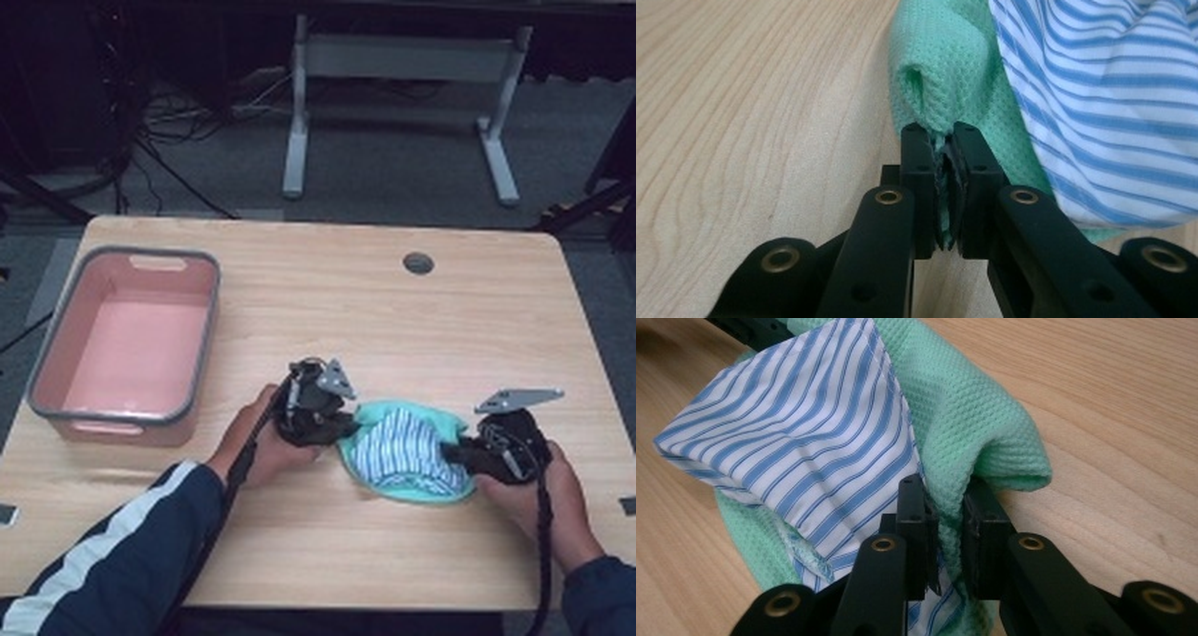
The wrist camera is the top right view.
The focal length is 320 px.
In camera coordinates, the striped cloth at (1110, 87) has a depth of 4.4 inches.
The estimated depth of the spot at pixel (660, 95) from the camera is 4.8 inches.
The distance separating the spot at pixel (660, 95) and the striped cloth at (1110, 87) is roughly 6.6 inches.
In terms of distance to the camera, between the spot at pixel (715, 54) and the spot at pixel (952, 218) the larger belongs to the spot at pixel (715, 54).
